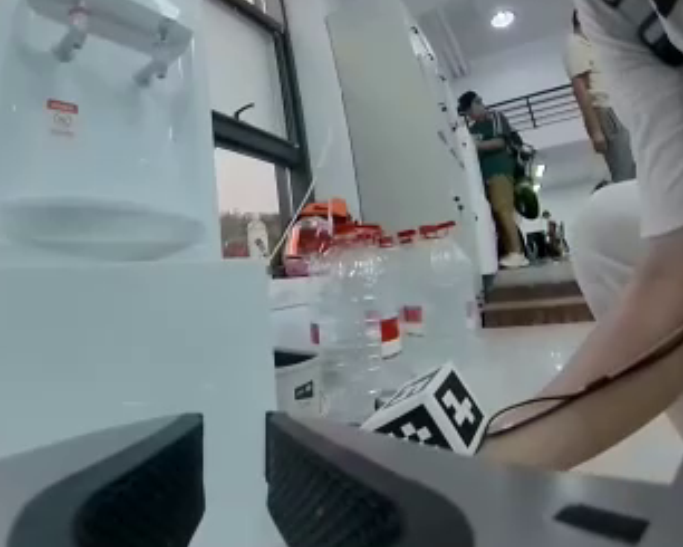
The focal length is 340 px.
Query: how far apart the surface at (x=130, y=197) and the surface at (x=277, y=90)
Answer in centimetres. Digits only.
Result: 168.8
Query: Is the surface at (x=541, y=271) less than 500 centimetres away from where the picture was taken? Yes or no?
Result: yes
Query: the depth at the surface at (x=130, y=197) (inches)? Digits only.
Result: 12.2
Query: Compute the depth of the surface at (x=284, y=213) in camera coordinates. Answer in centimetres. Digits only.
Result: 173.8
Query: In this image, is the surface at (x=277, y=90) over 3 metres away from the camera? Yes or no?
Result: no
